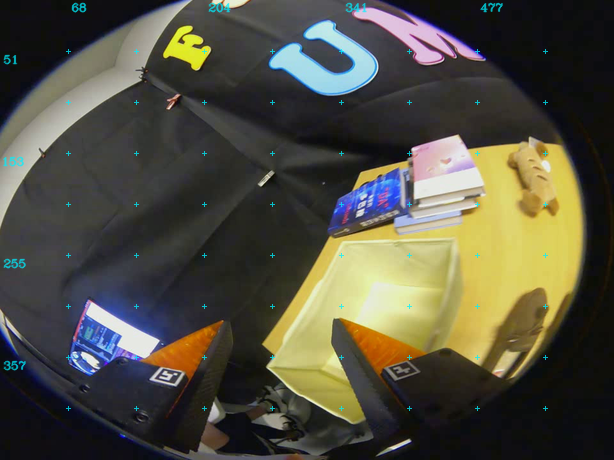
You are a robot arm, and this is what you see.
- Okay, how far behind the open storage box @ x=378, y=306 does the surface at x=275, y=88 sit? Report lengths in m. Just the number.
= 0.23
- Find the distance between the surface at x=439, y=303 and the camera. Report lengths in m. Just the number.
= 0.31
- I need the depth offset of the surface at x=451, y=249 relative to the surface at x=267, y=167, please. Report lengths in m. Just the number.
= -0.78
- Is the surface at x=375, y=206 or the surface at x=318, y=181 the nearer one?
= surface at x=375, y=206
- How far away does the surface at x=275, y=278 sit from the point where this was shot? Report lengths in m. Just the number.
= 0.97
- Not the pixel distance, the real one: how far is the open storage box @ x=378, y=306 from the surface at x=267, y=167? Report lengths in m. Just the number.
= 0.89
